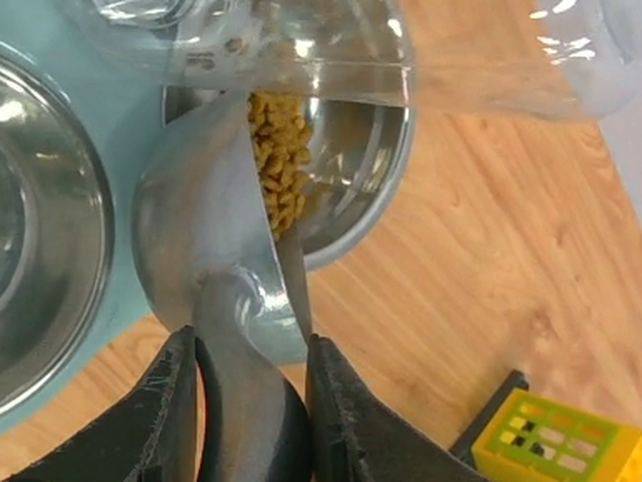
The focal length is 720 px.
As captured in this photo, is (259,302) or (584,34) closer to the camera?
(259,302)

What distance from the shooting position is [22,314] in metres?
0.241

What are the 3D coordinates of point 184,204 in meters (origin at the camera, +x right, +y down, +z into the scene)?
(-0.036, -0.009, 0.185)

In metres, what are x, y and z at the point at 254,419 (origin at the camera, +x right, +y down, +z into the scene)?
(-0.012, 0.030, 0.121)

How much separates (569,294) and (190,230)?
49.6cm

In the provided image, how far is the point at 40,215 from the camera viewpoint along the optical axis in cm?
23.8

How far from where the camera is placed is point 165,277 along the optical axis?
182 millimetres

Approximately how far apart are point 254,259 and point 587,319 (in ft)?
1.782

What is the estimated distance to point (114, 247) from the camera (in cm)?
23.9

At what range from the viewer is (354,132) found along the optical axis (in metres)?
0.335

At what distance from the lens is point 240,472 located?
11.1cm

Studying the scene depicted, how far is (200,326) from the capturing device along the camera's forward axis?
15.1cm

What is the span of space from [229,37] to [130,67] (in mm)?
47

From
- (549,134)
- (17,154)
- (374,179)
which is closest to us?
(17,154)

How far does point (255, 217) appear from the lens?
0.177 meters

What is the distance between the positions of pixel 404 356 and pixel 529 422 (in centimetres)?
13.1

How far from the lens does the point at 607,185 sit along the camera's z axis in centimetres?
62.5

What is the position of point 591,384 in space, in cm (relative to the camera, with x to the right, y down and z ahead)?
(24.9, 13.4, 68.4)

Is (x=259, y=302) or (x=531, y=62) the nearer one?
(x=259, y=302)

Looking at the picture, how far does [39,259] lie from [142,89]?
6.9 cm

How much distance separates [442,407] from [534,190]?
6.73 inches

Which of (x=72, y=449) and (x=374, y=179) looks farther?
(x=374, y=179)

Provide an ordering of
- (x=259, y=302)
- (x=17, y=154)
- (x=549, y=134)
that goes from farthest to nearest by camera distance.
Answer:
(x=549, y=134) > (x=17, y=154) > (x=259, y=302)
